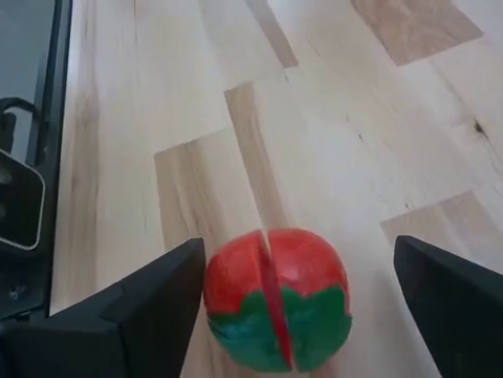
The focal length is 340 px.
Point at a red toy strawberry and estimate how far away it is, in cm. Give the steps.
Position in the image: (278, 297)
Edges: (206, 308), (348, 295)
Apparent size = √((348 - 206)² + (308 - 295)²) = 143 px
Physical size ≈ 4.1 cm
Distance = focal length × physical size / apparent size = 340 × 4.1 / 143 = 9.7 cm
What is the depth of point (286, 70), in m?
0.184
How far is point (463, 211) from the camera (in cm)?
12.8
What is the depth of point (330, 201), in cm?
14.2
